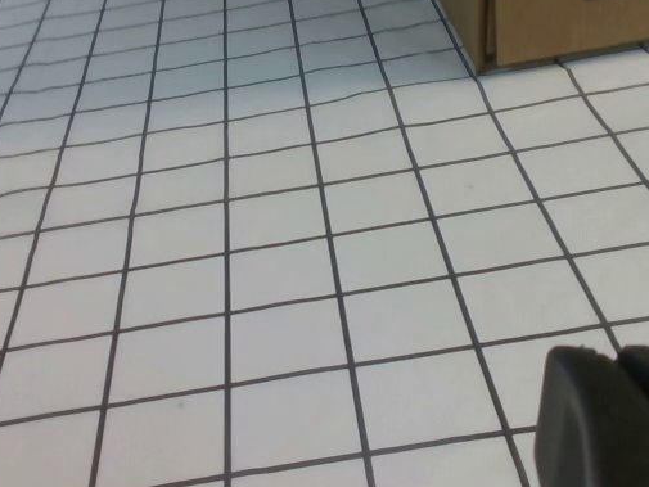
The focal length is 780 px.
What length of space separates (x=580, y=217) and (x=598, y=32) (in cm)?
14.6

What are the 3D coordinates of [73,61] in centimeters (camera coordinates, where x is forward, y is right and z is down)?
(56.7, -18.2, -13.3)

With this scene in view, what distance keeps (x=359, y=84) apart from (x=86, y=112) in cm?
17.7

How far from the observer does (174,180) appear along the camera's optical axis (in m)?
0.427

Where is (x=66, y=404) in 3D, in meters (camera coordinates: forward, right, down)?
(0.315, -0.104, 0.065)

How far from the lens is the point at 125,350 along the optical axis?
1.091 feet

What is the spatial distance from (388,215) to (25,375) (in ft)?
0.582

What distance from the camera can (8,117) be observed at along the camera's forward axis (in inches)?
20.26

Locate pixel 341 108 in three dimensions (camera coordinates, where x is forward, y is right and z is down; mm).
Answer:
(458, 10, -79)

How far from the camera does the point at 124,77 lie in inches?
21.03

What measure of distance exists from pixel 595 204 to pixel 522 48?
128 mm

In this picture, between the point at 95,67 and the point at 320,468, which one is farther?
the point at 95,67

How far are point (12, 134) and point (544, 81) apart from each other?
327 mm

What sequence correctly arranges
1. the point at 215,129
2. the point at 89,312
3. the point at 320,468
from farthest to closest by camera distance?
the point at 215,129 → the point at 89,312 → the point at 320,468

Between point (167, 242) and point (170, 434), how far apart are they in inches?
4.68

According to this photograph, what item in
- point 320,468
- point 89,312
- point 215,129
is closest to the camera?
point 320,468

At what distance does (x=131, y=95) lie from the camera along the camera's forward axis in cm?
51.2

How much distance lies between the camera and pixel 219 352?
32.3 centimetres

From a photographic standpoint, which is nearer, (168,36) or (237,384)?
(237,384)

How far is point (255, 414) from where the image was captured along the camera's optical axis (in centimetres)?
29.6

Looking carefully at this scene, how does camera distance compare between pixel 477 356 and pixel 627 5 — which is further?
pixel 627 5

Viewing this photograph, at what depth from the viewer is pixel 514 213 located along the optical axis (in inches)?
14.23

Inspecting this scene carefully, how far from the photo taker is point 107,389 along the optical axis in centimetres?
31.7
